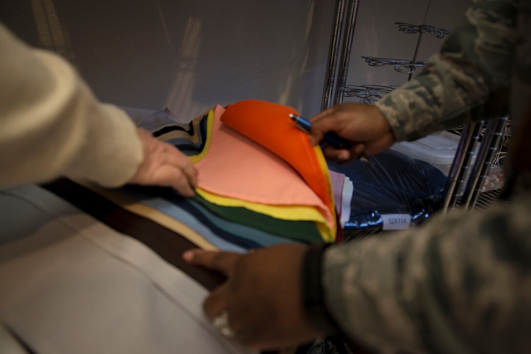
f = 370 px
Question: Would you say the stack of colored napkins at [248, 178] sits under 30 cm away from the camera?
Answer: no

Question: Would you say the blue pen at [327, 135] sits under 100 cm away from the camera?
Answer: yes

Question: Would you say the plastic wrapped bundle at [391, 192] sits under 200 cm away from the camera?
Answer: yes

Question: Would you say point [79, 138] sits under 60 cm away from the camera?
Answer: yes

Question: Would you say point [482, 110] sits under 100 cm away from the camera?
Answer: yes

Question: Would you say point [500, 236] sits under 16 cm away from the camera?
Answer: no

